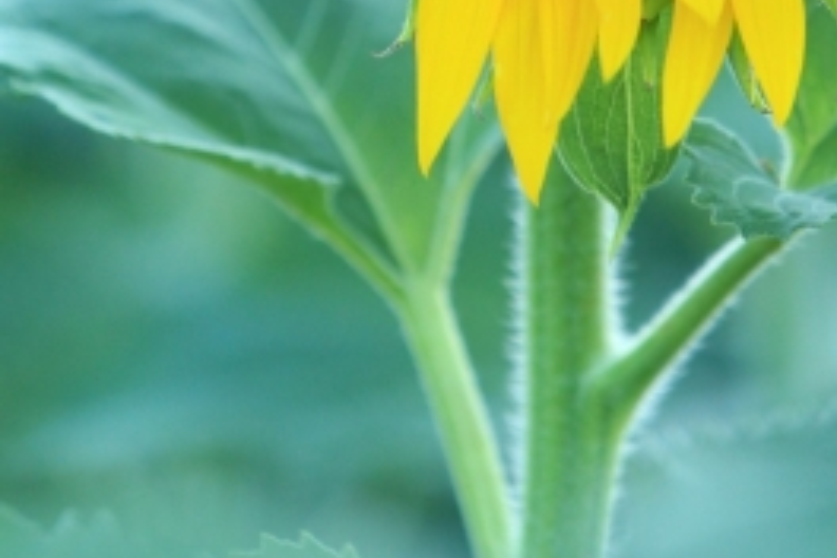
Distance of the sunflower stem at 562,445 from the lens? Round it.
27 inches
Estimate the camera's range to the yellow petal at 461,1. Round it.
25 inches
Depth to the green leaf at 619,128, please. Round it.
25 inches
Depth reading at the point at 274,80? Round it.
30 inches
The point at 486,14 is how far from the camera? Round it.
25 inches
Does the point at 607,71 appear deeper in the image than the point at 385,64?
no
